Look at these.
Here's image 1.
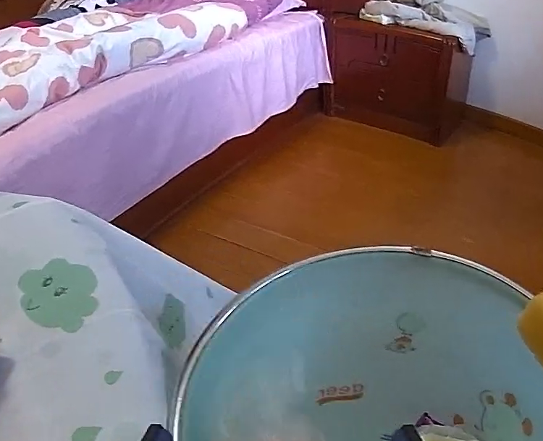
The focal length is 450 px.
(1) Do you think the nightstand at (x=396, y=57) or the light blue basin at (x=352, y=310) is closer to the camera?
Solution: the light blue basin
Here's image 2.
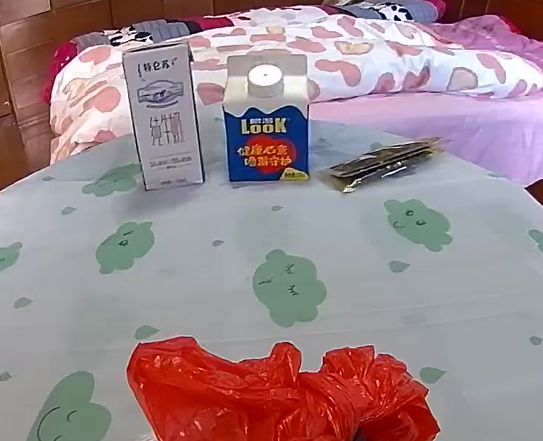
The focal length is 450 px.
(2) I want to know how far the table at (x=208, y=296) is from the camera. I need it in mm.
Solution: ~265 millimeters
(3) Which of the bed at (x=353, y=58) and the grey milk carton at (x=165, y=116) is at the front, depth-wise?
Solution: the grey milk carton
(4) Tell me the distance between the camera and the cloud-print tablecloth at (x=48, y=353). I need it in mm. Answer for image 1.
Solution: ~189 millimeters
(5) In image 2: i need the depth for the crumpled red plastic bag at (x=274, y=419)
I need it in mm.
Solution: ~89 millimeters
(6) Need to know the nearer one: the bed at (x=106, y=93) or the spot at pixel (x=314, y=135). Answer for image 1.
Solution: the bed at (x=106, y=93)
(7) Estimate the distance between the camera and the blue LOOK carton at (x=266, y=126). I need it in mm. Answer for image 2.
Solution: ~378 millimeters
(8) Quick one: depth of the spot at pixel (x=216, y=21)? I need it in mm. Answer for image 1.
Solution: ~1337 millimeters
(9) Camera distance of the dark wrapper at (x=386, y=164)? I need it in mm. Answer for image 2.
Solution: ~385 millimeters
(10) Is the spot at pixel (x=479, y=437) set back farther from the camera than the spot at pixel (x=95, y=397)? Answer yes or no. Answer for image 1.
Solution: yes
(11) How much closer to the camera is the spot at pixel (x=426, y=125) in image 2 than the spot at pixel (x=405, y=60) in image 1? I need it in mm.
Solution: 484 millimeters
